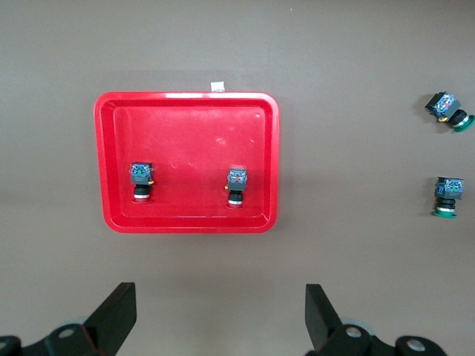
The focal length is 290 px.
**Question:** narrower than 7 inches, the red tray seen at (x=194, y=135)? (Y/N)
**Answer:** N.

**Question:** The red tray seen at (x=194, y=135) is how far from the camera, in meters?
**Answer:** About 0.543 meters.

